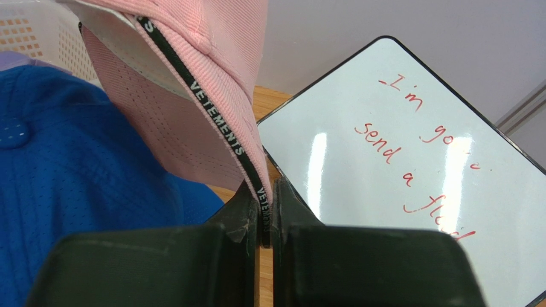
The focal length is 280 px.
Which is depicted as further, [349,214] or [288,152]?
[288,152]

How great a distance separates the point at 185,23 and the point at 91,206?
0.431ft

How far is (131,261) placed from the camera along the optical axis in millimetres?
32

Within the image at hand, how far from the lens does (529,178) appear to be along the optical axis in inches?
14.86

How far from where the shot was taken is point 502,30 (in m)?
0.510

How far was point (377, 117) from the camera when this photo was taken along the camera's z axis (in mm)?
435

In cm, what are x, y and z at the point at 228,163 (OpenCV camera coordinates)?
(-2.7, 0.8, 18.1)

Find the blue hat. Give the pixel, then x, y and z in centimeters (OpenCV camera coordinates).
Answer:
(77, 166), at (-11.3, 0.8, 16.0)

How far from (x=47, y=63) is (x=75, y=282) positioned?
0.607 metres

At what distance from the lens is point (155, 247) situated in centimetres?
3.3

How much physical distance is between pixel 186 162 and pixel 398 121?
0.354m

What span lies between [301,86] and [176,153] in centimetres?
49.1

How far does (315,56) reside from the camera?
584 mm

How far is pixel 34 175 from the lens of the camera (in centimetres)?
14.8

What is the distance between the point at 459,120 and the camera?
415mm

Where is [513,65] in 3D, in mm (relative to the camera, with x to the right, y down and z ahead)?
(495, -176, 553)

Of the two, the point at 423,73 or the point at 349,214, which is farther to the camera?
the point at 423,73

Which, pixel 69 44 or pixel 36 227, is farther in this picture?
pixel 69 44
